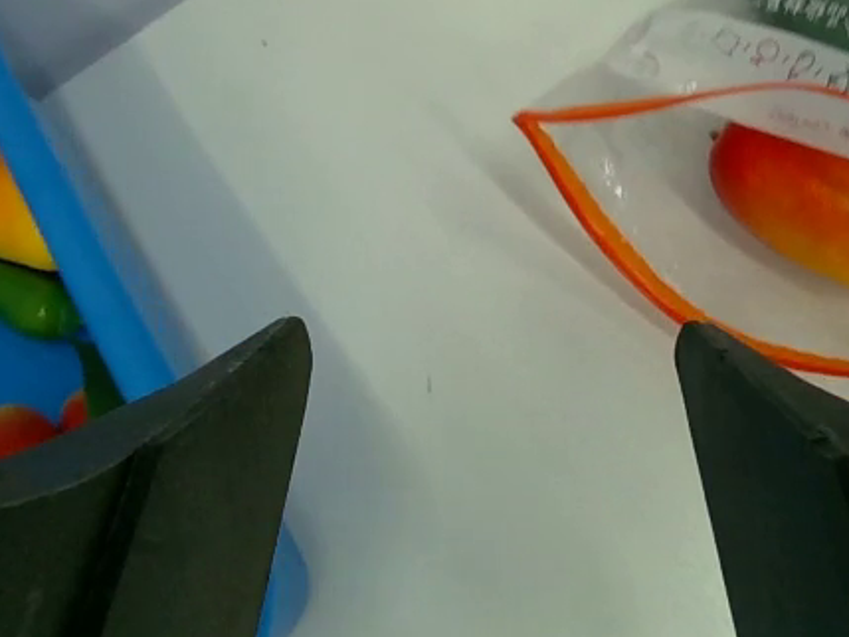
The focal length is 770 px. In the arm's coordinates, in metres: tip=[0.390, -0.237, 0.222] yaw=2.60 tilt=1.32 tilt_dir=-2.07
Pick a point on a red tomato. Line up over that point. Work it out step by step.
Red tomato: at (6, 430)
Spot straight below the gripper: (578, 495)
Error right in the picture: about -0.234 m
Error up in the picture: about 0.020 m
Picture right, in the arm's axes = (cos(yaw), sin(yaw)) = (cos(2.60), sin(2.60)) = (-0.857, 0.516)
Picture up, in the arm's axes = (-sin(yaw), cos(yaw)) = (-0.516, -0.857)
Move = error right * picture right + error up * picture up = -0.234 * (-0.857, 0.516) + 0.020 * (-0.516, -0.857) = (0.190, -0.138) m
New position = tip + move = (0.390, -0.237) + (0.190, -0.138) = (0.580, -0.375) m
Length of the move = sqrt(0.190^2 + (-0.138)^2) = 0.235 m
Already lined up (within 0.02 m)? 0.235 >= 0.02, so no
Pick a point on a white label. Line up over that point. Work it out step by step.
White label: at (689, 50)
Spot straight below the gripper: (578, 495)
Error right in the picture: about 0.059 m
Error up in the picture: about 0.172 m
Picture right, in the arm's axes = (cos(yaw), sin(yaw)) = (cos(2.60), sin(2.60)) = (-0.857, 0.516)
Picture up, in the arm's axes = (-sin(yaw), cos(yaw)) = (-0.516, -0.857)
Move = error right * picture right + error up * picture up = 0.059 * (-0.857, 0.516) + 0.172 * (-0.516, -0.857) = (-0.139, -0.117) m
New position = tip + move = (0.390, -0.237) + (-0.139, -0.117) = (0.251, -0.354) m
Length of the move = sqrt((-0.139)^2 + (-0.117)^2) = 0.182 m
Already lined up (within 0.02 m)? 0.182 >= 0.02, so no
